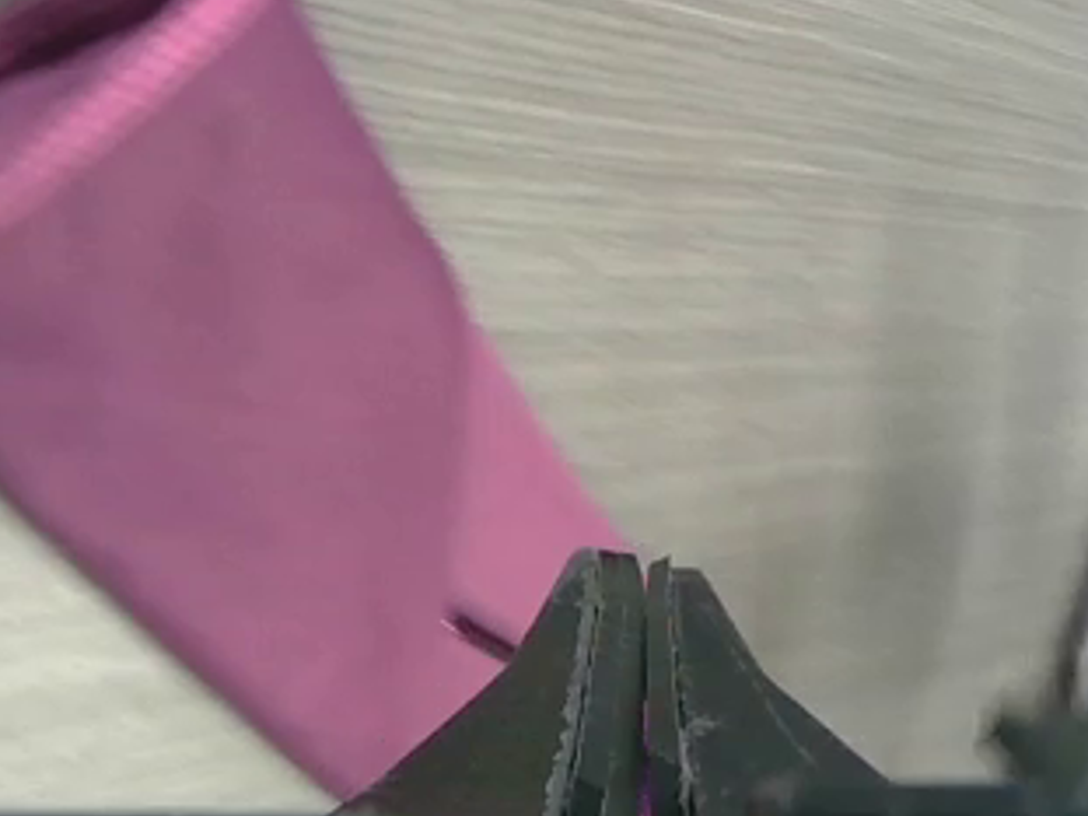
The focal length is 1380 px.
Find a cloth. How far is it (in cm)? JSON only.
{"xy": [131, 257], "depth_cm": 21.6}
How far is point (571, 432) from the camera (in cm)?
32.9
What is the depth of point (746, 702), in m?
0.10
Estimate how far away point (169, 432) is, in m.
0.23
